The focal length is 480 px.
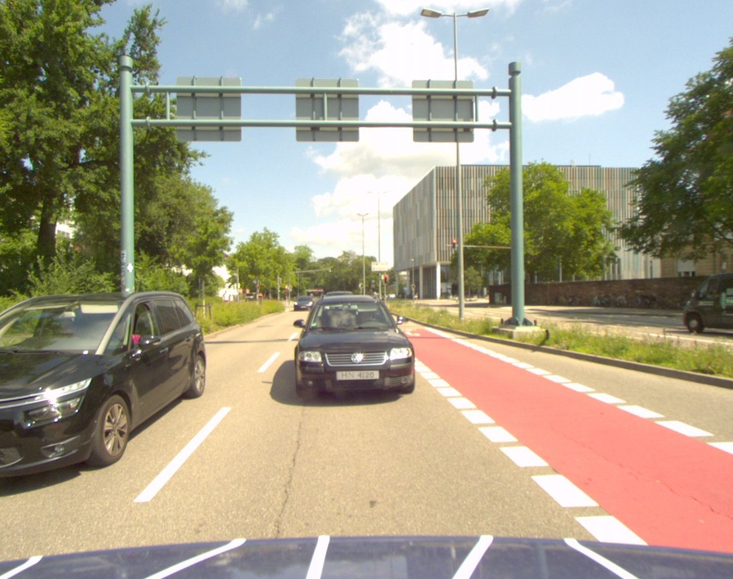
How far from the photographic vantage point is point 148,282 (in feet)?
89.9

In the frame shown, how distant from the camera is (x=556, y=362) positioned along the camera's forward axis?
1034 cm

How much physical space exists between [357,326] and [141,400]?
5170 mm

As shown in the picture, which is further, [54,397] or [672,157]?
[672,157]

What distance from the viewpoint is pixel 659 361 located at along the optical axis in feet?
29.0

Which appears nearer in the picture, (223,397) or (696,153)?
(223,397)

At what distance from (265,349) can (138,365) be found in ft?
31.0

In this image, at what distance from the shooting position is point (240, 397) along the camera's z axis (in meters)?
7.62

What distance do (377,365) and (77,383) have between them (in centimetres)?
353

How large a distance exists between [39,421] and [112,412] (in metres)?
0.85

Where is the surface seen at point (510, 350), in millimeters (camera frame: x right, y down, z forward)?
(3497, 1531, 12380)

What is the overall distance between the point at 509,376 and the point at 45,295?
18817 mm

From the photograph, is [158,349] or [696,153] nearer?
[158,349]

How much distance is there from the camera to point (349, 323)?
9593 millimetres

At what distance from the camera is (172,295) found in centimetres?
3356

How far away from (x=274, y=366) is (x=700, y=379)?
778 centimetres

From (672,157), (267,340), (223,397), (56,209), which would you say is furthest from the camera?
(672,157)

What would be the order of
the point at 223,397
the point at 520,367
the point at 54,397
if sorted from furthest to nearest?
the point at 520,367
the point at 223,397
the point at 54,397

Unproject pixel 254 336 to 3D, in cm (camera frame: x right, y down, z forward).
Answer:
(-448, 183, 1825)

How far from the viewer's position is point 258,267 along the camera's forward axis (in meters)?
32.1

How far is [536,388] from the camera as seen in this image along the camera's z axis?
7861mm

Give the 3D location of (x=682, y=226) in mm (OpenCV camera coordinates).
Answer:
(19294, -3837, 31900)

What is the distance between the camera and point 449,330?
1728cm
